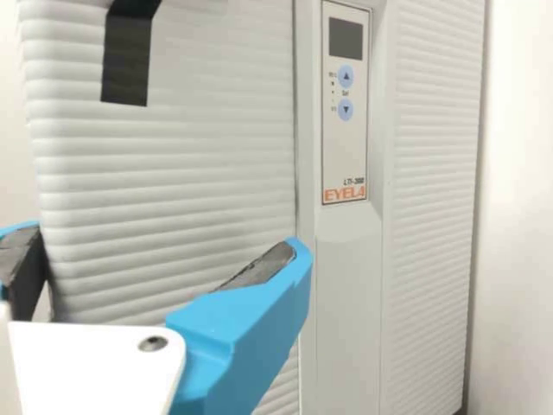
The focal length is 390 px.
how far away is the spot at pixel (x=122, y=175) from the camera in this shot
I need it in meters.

about 0.136 meters

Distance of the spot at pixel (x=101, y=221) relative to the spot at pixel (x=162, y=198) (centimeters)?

about 2.3 centimeters

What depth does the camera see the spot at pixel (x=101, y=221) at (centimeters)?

about 13.3 centimeters

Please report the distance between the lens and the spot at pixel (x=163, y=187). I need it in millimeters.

about 145 millimeters

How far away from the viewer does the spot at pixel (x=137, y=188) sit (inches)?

about 5.5 inches

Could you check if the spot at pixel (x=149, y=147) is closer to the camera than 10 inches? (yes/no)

yes

